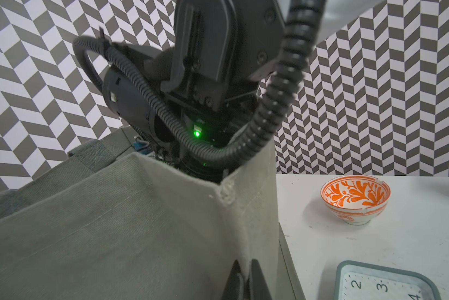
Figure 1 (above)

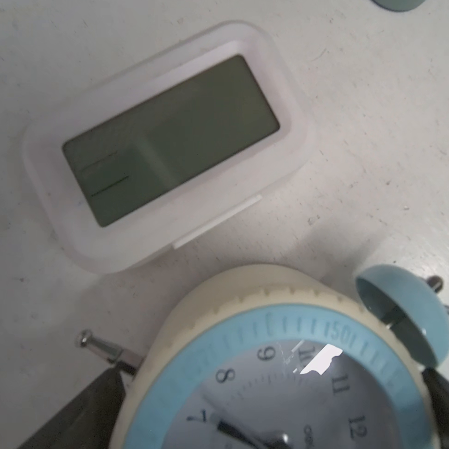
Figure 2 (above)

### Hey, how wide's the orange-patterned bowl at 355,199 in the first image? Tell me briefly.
Maybe 0.106 metres.

